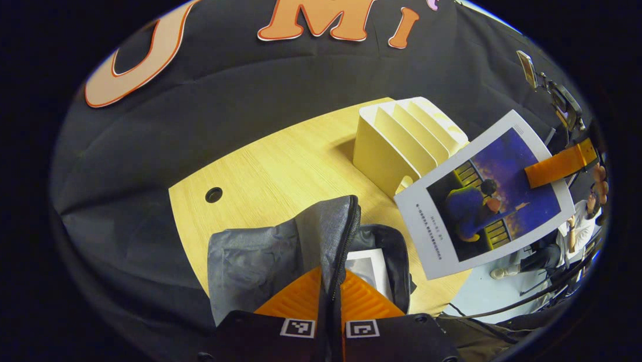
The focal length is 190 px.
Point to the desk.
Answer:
(282,174)

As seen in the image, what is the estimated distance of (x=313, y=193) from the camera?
476mm

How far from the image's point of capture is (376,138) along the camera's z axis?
0.412m

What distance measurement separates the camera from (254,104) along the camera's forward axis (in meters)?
0.483

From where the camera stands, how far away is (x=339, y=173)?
1.731 ft

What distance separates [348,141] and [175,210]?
0.614m

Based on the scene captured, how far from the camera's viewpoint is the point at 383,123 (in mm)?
457

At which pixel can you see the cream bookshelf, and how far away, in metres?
(404, 145), 0.436 metres

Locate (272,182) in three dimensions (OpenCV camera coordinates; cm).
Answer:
(-13.1, 0.4, 49.6)

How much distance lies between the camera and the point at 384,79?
689 mm

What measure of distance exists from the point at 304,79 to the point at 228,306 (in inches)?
27.33

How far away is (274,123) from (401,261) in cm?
58.4

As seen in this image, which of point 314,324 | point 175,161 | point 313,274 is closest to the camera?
point 314,324

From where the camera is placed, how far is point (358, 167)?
0.542 m

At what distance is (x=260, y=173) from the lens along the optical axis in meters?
0.518

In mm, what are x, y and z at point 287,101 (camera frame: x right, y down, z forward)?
(-110, -295, 552)

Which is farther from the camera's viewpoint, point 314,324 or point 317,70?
point 317,70

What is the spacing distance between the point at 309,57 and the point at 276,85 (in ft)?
0.452

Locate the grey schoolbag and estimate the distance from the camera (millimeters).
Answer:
(258, 262), 323 millimeters

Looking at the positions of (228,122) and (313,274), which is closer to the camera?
(313,274)
